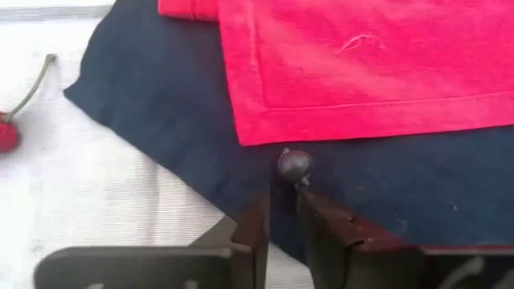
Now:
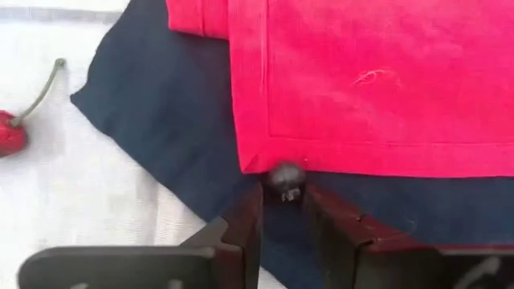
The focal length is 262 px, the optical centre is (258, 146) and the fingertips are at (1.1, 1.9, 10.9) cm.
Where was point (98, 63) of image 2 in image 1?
[90, 54]
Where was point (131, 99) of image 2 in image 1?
[127, 87]
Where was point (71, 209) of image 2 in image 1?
[70, 205]
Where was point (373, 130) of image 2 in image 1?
[364, 93]
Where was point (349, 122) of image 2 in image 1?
[341, 87]
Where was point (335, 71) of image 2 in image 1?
[322, 39]
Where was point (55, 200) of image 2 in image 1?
[52, 197]
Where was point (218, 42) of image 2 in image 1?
[208, 25]
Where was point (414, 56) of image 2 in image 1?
[394, 19]
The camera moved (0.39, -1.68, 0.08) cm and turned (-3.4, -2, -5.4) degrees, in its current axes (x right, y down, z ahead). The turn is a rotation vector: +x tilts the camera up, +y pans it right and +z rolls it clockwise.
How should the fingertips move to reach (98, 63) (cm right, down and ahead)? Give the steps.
Same point in image 1: (90, 54)
Lens distortion: small
Without the rotation = (90, 54) rotated by (3.4, 2, 5.4) degrees = (109, 23)
Disparity in y = 23 − 63 = -40 px
Pixels from centre = 23 − 146 = -123 px
Depth = (focal length × move down − pixels from centre × move ahead) ÷ disparity = (262 × (-1.68) − (-123) × 0.08) ÷ (-40) = (-440.16 − (-9.84)) ÷ (-40) = -430.32 ÷ (-40) = 10.8 cm
Right of the camera = (x − centre x) × depth ÷ focal length = (98 − 258) × 10.8 ÷ 262 = -6.6 cm
Down from the camera = (y − centre y) × depth ÷ focal length = (63 − 146) × 10.8 ÷ 262 = -3.4 cm
From the fingertips = (right, down, depth) − fingertips = (-6.6, -3.4, 10.8) − (1.1, 1.9, 10.9) = (-7.7, -5.3, -0.1) cm
If I closed now, would that point be between the fingertips? no
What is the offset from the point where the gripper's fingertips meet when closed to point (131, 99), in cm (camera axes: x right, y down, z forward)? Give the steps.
Same point in image 1: (127, 87)
Lens distortion: small
Without the rotation = (127, 87) rotated by (3.4, 2, 5.4) degrees = (143, 60)
Disparity in y = 60 − 99 = -39 px
Pixels from centre = 60 − 146 = -86 px
Depth = (focal length × move down − pixels from centre × move ahead) ÷ disparity = (262 × (-1.68) − (-86) × 0.08) ÷ (-39) = (-440.16 − (-6.88)) ÷ (-39) = -433.28 ÷ (-39) = 11.1 cm
Right of the camera = (x − centre x) × depth ÷ focal length = (131 − 258) × 11.1 ÷ 262 = -5.4 cm
Down from the camera = (y − centre y) × depth ÷ focal length = (99 − 146) × 11.1 ÷ 262 = -2.0 cm
From the fingertips = (right, down, depth) − fingertips = (-5.4, -2.0, 11.1) − (1.1, 1.9, 10.9) = (-6.5, -3.9, 0.2) cm
If I closed now, would that point be between the fingertips? no
